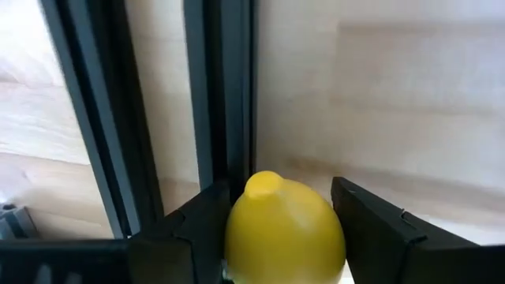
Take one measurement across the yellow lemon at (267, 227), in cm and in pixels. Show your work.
True size ≈ 3.7 cm
Edges: (226, 227), (341, 227)
Size in pixels = 341 − 226 = 115 px
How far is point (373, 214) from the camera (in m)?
0.071
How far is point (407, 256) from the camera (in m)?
0.057
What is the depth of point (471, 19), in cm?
7.8
